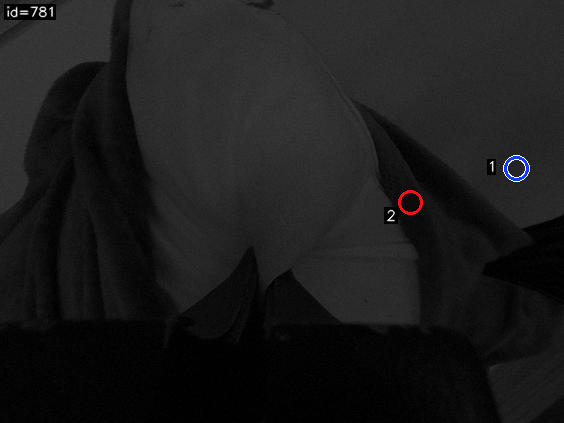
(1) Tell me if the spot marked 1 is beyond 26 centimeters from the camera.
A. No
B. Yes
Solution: B
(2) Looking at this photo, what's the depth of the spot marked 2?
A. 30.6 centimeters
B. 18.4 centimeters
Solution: B
